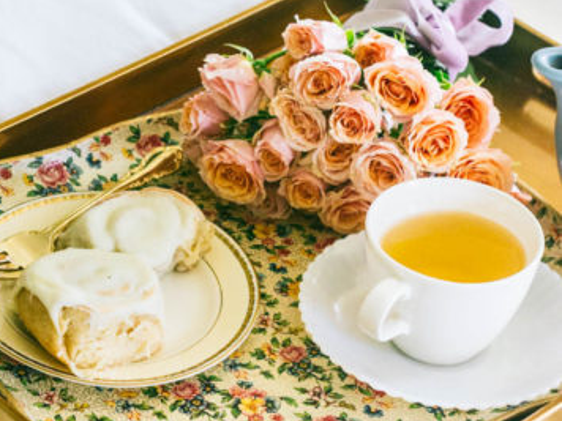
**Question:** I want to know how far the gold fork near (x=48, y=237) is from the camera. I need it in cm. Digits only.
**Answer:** 135.6

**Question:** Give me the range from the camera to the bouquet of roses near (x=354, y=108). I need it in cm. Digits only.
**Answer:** 133.9

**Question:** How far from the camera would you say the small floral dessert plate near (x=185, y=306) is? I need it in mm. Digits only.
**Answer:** 1315

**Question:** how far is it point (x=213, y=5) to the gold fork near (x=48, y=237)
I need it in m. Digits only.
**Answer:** 0.274

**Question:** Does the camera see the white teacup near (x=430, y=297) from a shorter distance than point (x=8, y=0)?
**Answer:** Yes.

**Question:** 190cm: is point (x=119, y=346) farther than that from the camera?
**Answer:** No.

